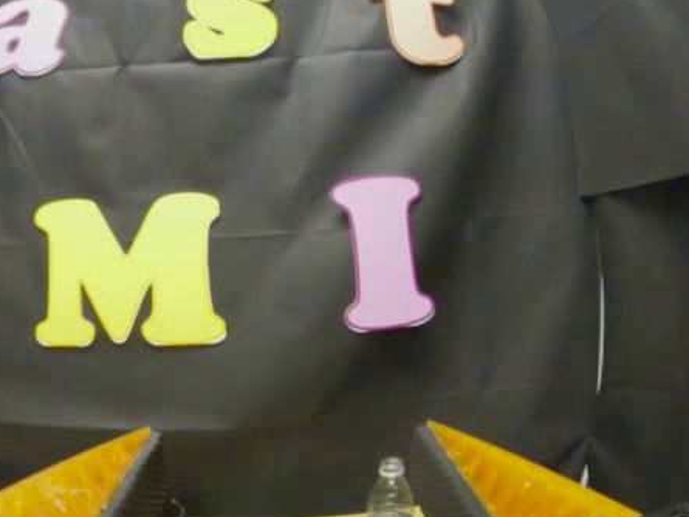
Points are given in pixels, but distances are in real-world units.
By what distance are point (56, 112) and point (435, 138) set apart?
0.764 meters

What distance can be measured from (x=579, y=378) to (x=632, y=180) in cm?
45.7

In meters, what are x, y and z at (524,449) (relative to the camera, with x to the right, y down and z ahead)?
(0.376, 0.439, 0.902)

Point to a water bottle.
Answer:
[386, 516]

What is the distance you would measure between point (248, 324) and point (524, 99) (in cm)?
78.9

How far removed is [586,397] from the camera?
929 millimetres

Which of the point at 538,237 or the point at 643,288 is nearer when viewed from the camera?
the point at 643,288

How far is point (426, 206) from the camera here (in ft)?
3.055

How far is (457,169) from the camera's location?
94.4 centimetres

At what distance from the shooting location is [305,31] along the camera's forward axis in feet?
3.172

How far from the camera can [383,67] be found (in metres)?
0.968

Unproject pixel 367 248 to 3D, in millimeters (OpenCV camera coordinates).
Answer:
(43, -20, 909)

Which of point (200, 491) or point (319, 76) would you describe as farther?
point (319, 76)

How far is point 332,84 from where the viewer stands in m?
0.943

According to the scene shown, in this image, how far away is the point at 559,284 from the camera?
94.6cm

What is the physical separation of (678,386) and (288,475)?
71.7cm

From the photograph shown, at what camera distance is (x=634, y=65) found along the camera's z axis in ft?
2.500
